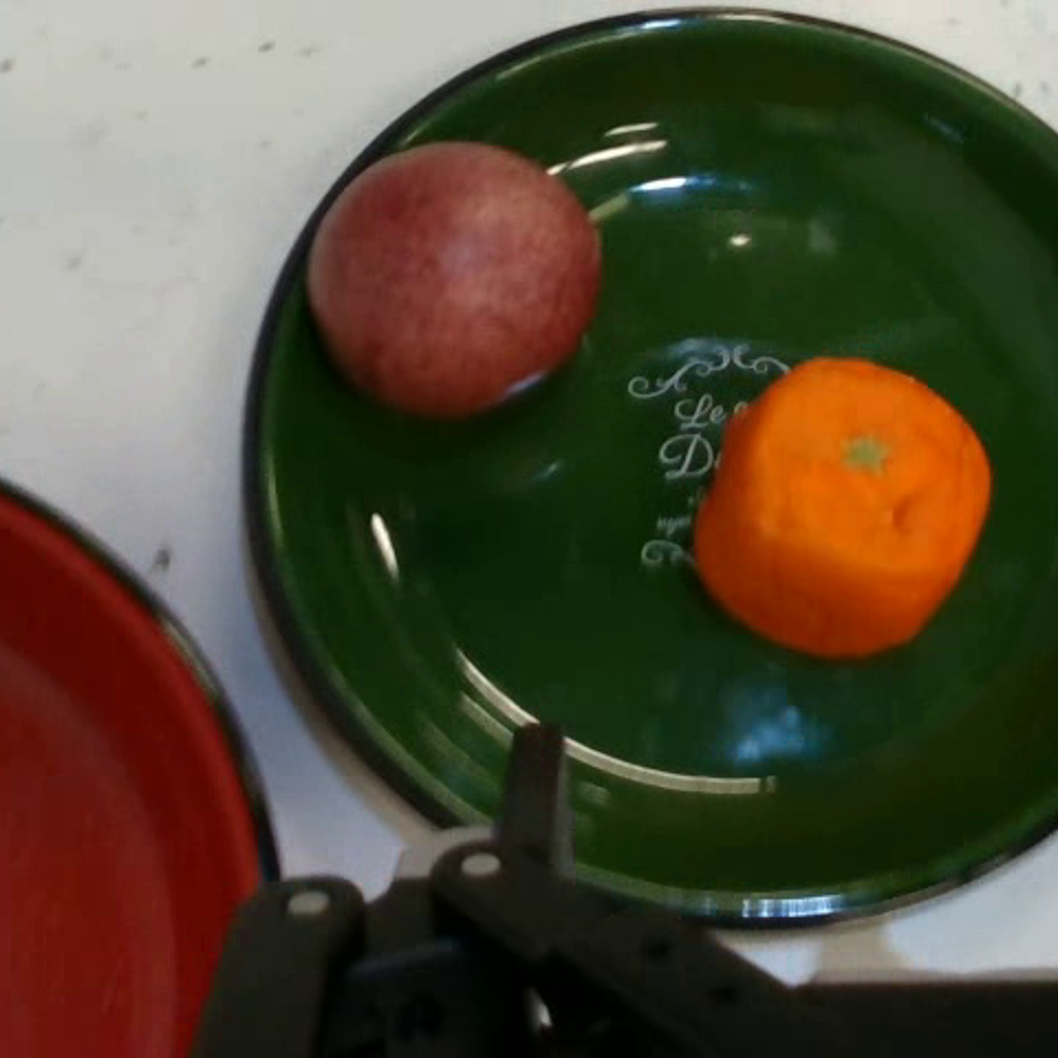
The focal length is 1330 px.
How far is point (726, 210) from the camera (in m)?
0.360
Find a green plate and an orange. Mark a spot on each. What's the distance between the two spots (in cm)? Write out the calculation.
Green plate: at (1008, 221), depth ≈ 34.9 cm
Orange: at (845, 508), depth ≈ 28.3 cm
Difference in the image plane ≈ 9.3 cm
Depth difference = 34.9 - 28.3 = 6.6 cm
Total distance = √(difference in the image plane² + depth difference²) = √(9.3² + 6.6²) = 11.4 cm
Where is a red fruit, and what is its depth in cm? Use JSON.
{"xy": [450, 278], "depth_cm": 28.6}
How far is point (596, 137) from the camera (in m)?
0.356
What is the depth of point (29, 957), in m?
0.287
